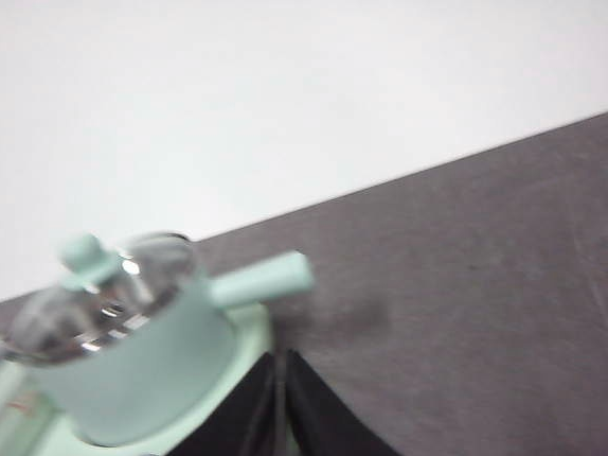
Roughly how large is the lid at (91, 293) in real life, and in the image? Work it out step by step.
Actual span ~ 15.5 cm
Edges: (10, 356), (170, 233)
Span in the image = sqrt((170 - 10)**2 + (356 - 233)**2) = 202 px
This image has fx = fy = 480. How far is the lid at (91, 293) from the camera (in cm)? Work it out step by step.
Distance = focal length * actual span / span in the image = 480 * 15.5 / 202 = 36.8 cm
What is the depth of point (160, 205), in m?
0.810
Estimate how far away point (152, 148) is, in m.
0.767
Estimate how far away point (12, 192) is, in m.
0.830
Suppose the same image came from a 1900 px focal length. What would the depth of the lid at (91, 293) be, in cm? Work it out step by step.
Distance = focal length * actual span / span in the image = 1900 * 15.5 / 202 = 145.8 cm
